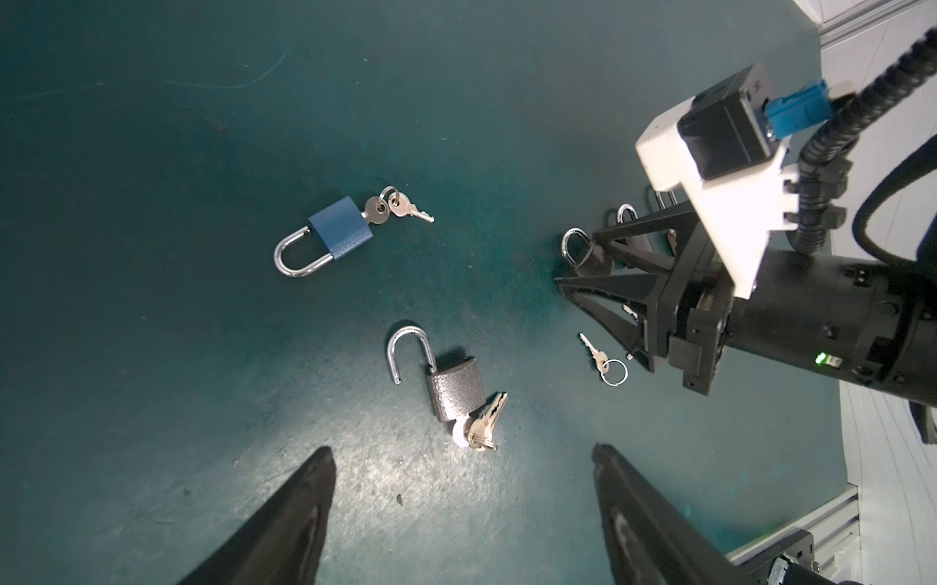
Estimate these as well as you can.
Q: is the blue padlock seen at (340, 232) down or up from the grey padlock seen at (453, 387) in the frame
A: up
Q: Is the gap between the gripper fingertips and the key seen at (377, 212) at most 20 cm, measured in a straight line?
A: Yep
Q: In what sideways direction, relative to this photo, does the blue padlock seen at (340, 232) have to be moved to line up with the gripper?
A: right
